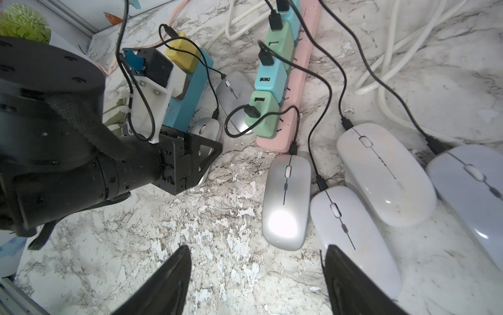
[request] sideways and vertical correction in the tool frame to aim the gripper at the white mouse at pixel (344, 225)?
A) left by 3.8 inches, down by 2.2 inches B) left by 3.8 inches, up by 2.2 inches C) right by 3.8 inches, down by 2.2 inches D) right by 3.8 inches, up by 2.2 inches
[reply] C)
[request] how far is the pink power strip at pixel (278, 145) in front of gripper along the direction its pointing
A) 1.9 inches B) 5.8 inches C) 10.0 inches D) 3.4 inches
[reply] B)
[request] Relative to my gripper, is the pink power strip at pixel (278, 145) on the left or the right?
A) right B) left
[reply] A)
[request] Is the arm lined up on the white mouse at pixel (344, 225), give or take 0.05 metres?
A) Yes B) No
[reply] B)
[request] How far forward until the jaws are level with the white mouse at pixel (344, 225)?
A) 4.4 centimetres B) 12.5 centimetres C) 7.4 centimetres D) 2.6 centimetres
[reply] C)
